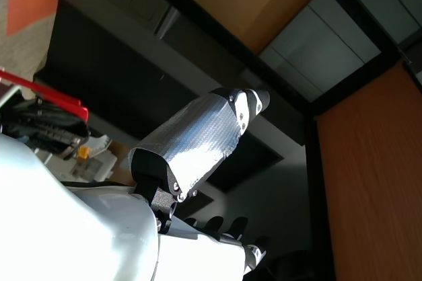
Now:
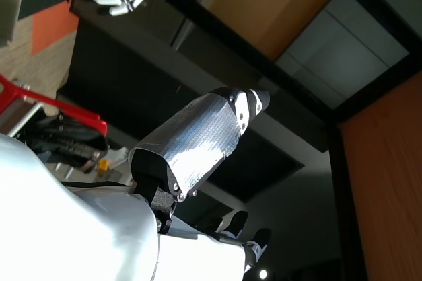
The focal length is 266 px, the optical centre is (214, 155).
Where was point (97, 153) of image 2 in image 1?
[78, 140]
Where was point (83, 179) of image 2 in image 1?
[62, 166]
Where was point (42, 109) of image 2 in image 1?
[19, 92]
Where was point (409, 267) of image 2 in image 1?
[368, 245]
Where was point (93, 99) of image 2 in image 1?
[72, 85]
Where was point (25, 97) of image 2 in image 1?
[0, 78]
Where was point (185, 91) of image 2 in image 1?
[168, 80]
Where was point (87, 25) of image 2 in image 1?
[66, 7]
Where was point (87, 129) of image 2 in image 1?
[67, 115]
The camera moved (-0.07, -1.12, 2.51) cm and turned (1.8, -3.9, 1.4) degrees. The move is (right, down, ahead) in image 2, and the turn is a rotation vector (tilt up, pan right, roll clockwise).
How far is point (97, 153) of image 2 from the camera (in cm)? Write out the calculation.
Same point in image 1: (78, 140)
Lens distortion: small
Corrected for the turn = (78, 140) rotated by (-1.8, 3.9, -1.4) degrees = (100, 152)
Disparity in x = 100 - 97 = 3 px, too small to triangulate
Depth ~ 137.5 cm
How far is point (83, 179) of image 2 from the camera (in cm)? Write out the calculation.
Same point in image 1: (62, 166)
Lens distortion: small
Corrected for the turn = (62, 166) rotated by (-1.8, 3.9, -1.4) degrees = (85, 177)
Disparity in x = 85 - 83 = 2 px, too small to triangulate
Depth ~ 377.7 cm
